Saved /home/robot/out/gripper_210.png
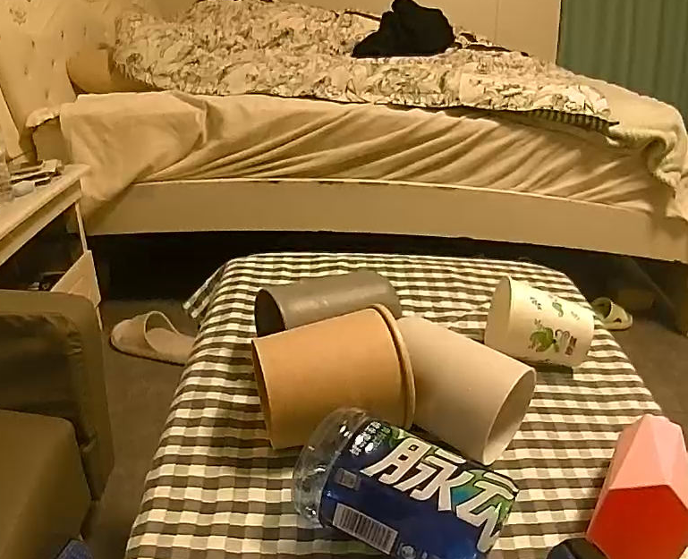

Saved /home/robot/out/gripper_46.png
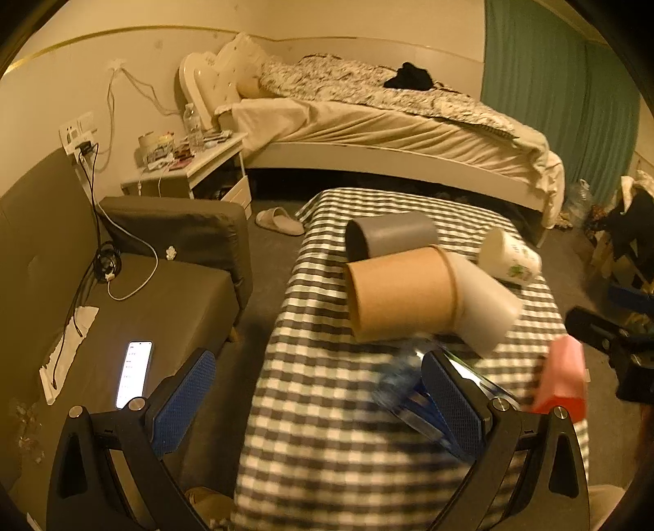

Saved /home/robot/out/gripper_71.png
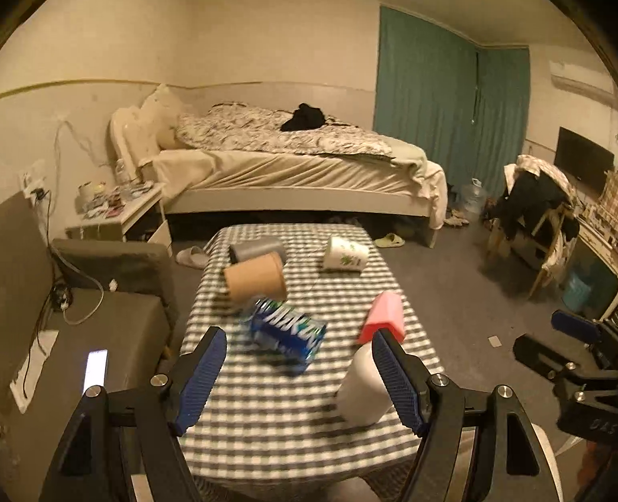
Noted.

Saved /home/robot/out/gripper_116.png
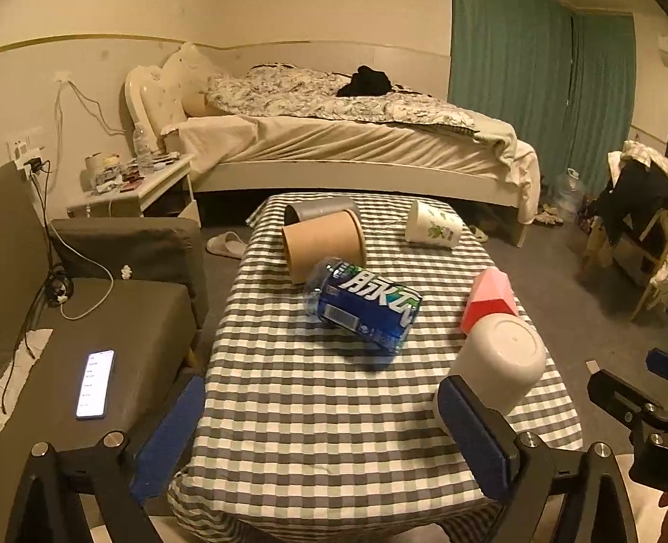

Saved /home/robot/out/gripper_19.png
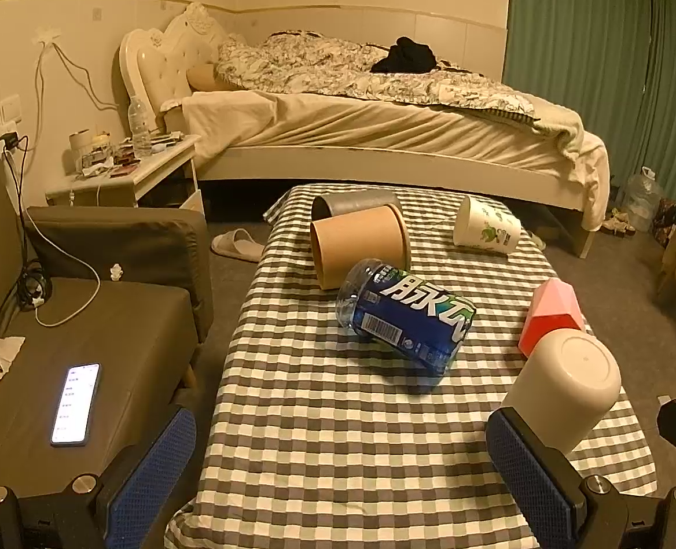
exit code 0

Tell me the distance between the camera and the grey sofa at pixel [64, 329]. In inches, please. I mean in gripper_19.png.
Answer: 22.4
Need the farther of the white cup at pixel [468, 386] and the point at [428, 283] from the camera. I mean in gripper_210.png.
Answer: point at [428, 283]
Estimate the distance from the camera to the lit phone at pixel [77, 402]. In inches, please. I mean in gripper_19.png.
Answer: 17.0
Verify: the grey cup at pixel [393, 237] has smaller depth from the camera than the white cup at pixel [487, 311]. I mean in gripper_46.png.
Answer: No.
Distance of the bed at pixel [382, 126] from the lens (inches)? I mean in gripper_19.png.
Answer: 48.8
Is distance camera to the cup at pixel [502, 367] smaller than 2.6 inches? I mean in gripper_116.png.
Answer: No.
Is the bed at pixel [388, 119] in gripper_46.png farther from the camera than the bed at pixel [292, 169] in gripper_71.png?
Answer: No.
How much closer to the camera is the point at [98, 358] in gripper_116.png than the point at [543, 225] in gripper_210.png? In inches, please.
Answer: 35.5
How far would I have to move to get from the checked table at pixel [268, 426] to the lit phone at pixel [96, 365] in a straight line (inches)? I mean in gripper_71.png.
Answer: 20.6
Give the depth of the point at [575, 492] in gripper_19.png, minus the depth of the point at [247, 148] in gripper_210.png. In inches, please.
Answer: -48.7
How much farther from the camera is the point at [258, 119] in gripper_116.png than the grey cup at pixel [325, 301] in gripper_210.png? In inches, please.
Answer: 32.2
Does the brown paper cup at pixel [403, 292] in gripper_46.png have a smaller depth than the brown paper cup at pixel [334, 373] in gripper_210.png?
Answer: Yes.
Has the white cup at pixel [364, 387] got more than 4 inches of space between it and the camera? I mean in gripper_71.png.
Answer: Yes.
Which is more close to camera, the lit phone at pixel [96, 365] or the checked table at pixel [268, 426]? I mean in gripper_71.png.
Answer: checked table
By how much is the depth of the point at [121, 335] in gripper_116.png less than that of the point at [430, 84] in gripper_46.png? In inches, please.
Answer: 27.0
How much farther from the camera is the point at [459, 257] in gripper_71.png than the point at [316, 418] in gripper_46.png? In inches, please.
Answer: 55.6
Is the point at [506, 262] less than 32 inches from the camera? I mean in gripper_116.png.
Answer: No.
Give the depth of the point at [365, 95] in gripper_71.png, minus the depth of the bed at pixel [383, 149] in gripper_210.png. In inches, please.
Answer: 40.7
